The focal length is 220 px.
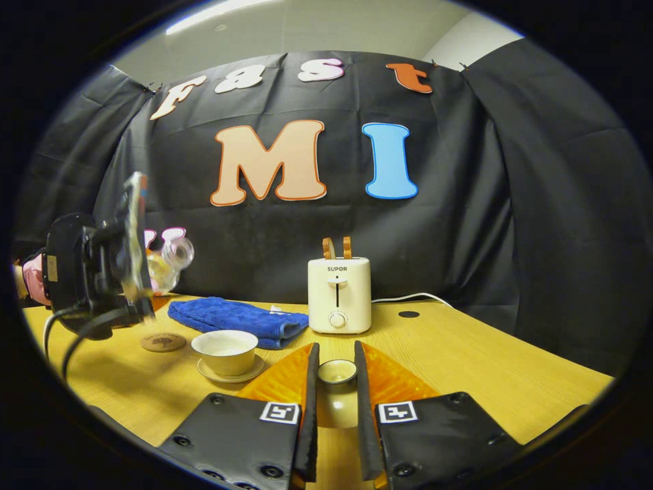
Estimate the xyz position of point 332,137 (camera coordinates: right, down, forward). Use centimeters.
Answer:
(1.5, -43.0, 68.7)

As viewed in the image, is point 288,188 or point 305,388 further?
point 288,188

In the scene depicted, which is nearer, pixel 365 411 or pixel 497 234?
pixel 365 411

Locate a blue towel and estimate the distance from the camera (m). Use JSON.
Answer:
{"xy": [230, 318], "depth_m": 0.444}

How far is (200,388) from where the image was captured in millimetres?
199

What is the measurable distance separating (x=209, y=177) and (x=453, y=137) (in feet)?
3.05

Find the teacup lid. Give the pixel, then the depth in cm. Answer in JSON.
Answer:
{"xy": [336, 371], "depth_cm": 11.1}

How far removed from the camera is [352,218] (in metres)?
0.69

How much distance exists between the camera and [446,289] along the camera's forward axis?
64.0 centimetres

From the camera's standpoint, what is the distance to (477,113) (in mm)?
586

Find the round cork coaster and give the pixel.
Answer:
[164, 341]

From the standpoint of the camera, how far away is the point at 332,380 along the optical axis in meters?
0.10

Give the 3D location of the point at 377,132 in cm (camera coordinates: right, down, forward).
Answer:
(17.9, -46.5, 67.8)

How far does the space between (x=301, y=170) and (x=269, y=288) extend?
474mm

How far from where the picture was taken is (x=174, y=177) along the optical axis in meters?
0.70

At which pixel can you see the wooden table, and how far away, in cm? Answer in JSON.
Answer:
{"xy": [481, 367], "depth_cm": 20.7}

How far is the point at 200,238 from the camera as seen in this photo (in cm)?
72.0

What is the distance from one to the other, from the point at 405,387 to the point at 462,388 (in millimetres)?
204

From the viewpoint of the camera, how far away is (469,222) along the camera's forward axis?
0.60m

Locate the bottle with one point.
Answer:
(171, 261)

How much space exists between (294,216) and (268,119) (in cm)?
46.7

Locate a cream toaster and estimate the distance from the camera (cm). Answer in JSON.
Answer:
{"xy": [339, 292], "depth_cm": 42.4}

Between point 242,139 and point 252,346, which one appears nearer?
point 252,346
